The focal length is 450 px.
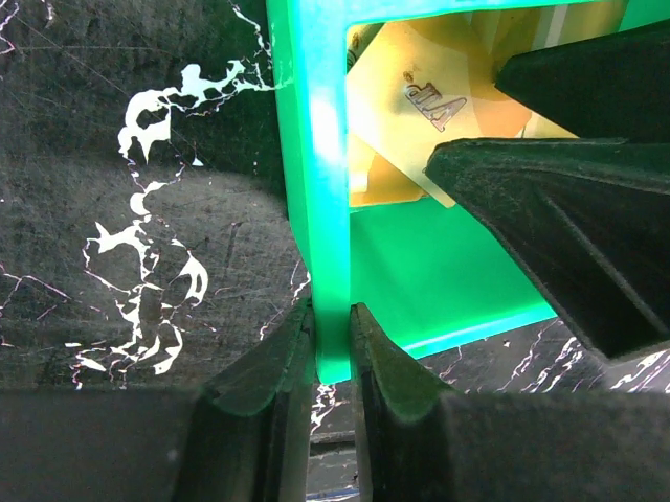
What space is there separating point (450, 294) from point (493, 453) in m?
0.144

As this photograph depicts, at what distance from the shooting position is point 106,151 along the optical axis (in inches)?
6.32

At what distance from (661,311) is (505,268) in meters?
0.071

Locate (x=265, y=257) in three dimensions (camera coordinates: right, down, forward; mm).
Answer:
(-32, 3, 212)

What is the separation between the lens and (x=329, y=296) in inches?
4.89

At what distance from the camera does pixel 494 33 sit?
6.53 inches

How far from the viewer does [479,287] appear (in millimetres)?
174

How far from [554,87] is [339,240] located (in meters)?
0.107

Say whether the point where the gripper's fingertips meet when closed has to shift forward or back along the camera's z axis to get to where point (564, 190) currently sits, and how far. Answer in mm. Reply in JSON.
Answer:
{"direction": "back", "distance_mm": 31}

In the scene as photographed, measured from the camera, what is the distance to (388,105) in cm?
16.3

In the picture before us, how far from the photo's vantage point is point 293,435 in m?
0.078

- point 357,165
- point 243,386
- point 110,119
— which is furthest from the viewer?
point 357,165

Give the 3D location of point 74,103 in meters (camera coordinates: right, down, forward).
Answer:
(-0.085, -0.049, 0.148)

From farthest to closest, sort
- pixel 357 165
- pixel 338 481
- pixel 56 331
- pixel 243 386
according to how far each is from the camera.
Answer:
pixel 338 481 > pixel 56 331 > pixel 357 165 > pixel 243 386

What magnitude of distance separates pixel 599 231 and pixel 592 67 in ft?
0.216

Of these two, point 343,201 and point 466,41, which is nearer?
point 343,201

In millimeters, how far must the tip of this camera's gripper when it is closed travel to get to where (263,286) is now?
81

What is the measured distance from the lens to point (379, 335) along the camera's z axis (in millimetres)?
109

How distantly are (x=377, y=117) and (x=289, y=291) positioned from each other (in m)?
0.103

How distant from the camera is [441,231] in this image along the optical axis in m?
0.195

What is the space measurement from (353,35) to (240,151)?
0.060 meters

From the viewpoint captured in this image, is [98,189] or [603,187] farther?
[98,189]

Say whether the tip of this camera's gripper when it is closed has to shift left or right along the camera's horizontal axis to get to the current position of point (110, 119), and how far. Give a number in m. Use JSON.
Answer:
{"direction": "left", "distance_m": 0.076}

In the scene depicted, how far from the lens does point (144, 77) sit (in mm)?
150

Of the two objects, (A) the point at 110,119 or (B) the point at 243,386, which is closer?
(B) the point at 243,386

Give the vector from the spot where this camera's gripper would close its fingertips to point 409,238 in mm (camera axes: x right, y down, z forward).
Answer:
(33, -24, 42)

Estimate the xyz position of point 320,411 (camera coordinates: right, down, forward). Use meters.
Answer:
(-0.009, 0.110, 0.308)
